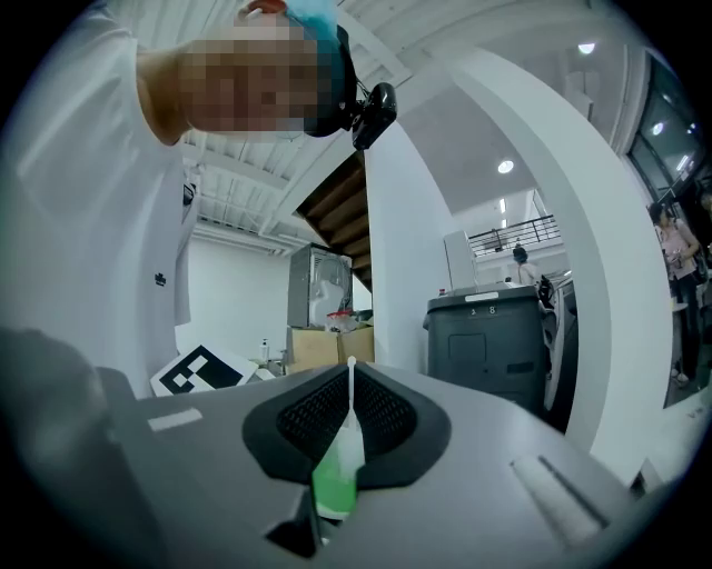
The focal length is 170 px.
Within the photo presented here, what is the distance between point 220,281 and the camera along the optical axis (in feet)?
8.067

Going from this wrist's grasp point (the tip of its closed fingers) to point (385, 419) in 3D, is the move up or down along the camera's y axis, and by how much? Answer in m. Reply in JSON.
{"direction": "down", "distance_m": 0.018}

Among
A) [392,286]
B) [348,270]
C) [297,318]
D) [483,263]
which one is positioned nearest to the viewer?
[392,286]

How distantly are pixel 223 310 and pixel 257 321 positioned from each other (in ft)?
2.086

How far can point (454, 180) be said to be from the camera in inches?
142.25

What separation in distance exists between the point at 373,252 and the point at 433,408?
2.989 ft

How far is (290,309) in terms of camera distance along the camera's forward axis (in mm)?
1755

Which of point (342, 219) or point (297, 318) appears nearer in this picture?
point (297, 318)

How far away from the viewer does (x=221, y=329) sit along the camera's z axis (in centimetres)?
233.0

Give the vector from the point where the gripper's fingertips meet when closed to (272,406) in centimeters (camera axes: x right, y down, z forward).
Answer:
(-2.8, -0.1, -4.9)

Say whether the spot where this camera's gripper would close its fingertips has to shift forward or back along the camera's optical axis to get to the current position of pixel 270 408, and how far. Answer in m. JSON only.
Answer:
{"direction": "back", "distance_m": 0.051}

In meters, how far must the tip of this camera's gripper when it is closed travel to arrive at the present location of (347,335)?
0.686

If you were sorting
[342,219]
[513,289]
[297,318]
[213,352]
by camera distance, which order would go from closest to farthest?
[213,352], [513,289], [297,318], [342,219]

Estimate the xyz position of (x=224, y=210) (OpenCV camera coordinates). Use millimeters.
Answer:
(-2127, -1175, 2185)

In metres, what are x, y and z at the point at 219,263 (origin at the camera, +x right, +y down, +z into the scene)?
(-2.404, -0.344, 2.489)

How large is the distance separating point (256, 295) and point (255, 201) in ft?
5.383

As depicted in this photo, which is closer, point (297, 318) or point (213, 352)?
point (213, 352)

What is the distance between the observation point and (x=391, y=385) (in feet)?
0.260

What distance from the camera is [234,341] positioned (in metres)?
2.424

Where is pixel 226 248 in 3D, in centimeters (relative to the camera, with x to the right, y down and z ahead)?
(-236.7, -64.0, 260.1)

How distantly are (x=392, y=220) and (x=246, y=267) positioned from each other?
9.519ft

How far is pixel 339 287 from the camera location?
1771mm

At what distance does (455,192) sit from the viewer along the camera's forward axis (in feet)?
12.974

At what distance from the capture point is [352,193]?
5.912ft

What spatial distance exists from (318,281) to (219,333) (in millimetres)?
2194

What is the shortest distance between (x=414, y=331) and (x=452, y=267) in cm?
116.9

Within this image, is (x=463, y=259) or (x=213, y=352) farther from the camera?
(x=463, y=259)
